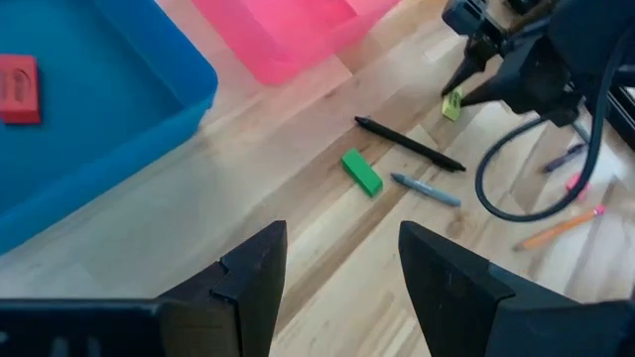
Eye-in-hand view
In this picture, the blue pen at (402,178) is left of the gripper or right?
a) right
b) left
a
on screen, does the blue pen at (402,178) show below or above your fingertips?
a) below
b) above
b
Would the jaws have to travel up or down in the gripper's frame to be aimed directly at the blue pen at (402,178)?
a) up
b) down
b
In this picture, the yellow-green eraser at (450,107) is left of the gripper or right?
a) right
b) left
a
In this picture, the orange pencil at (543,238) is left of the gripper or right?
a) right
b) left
a
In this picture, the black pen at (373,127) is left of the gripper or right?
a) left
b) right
b
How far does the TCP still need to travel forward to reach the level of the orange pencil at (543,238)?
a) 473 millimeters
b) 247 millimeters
b
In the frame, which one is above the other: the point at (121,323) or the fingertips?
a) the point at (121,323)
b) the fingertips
b
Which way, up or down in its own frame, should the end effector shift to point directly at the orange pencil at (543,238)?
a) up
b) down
b
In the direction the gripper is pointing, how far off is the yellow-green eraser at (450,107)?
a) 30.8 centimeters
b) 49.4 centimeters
a
